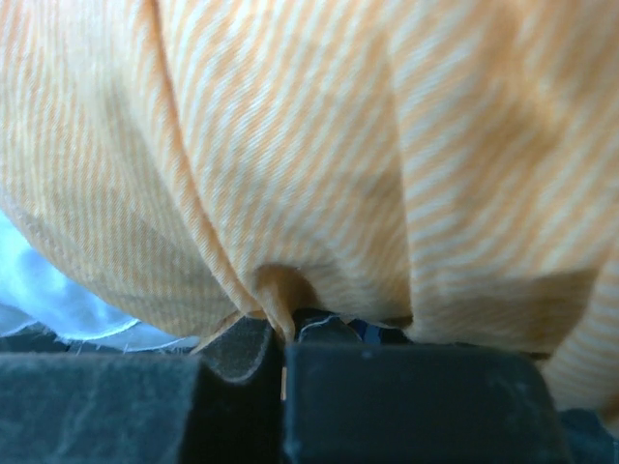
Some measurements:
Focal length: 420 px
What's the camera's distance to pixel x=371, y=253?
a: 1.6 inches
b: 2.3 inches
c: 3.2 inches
c
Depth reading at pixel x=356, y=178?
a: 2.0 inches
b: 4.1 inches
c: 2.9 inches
c
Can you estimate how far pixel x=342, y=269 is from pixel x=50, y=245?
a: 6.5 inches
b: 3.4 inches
b
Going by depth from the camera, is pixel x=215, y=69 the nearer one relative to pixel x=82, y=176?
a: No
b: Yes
b
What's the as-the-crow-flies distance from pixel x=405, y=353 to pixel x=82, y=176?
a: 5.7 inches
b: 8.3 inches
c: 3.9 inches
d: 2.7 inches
c
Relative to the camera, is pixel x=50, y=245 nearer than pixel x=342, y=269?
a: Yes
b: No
b
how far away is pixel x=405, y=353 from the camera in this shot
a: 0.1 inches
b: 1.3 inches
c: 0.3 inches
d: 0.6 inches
b
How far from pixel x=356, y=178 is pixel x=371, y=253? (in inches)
0.6 inches
